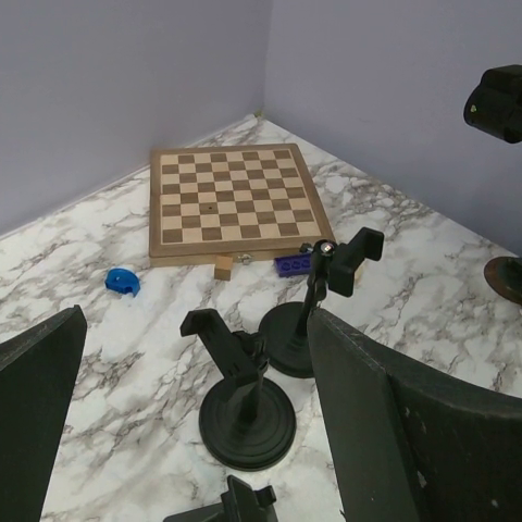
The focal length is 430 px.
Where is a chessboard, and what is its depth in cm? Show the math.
Pixel: (244, 203)
Edge pixels: (150, 208), (318, 200)
Span in the image = √((318 - 150)² + (208 - 200)²) = 168 px
Actual span ≈ 28.6 cm
Depth = focal length × actual span / span in the image = 430 × 28.6 / 168 = 73.2 cm
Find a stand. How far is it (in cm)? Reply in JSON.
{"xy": [335, 263], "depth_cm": 40.3}
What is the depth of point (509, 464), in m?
0.052
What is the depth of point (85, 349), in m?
0.559
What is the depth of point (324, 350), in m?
0.130
